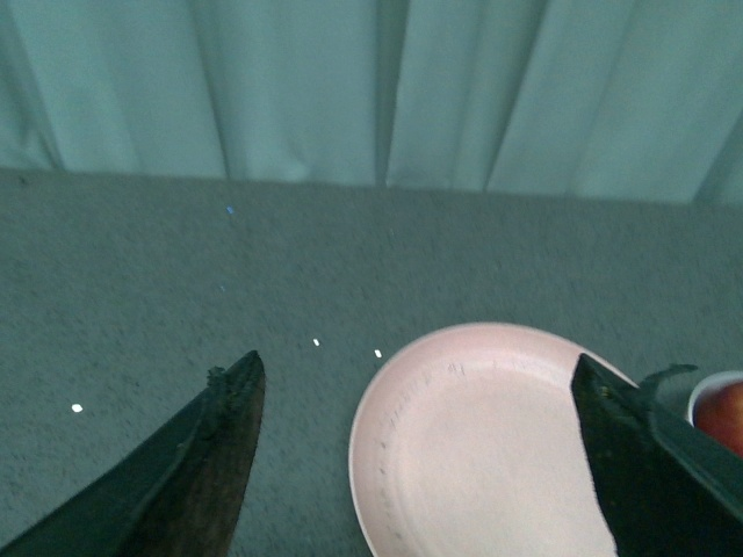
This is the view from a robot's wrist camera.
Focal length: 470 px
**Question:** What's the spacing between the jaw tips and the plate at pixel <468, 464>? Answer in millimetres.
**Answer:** 250 mm away.

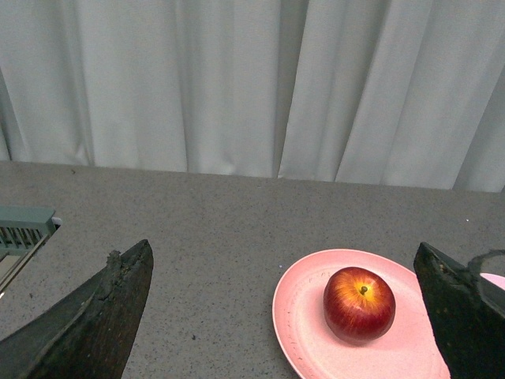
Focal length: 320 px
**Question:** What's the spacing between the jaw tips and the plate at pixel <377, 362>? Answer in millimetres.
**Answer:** 331 mm away.

